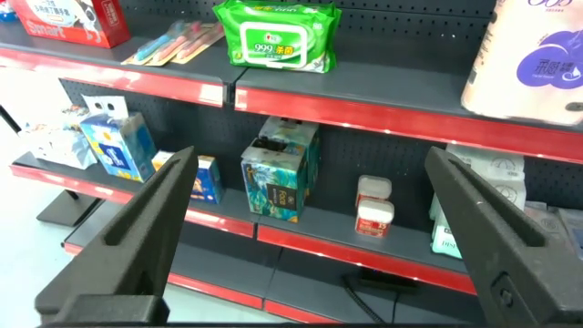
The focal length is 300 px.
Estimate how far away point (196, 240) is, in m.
1.114
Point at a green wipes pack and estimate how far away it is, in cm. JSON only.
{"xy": [278, 32], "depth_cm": 49.1}
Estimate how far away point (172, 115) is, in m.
0.964
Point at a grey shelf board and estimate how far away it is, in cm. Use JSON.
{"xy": [221, 259], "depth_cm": 105.4}
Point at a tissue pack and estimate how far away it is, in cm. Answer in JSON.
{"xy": [118, 137], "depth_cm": 74.8}
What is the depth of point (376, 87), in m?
0.495
